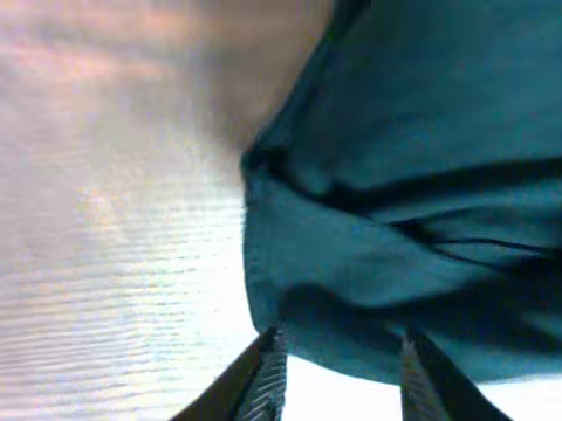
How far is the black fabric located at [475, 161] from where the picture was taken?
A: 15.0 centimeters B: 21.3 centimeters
A

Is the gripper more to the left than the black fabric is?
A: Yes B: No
A

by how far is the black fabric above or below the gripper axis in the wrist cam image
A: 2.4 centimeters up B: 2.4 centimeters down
A

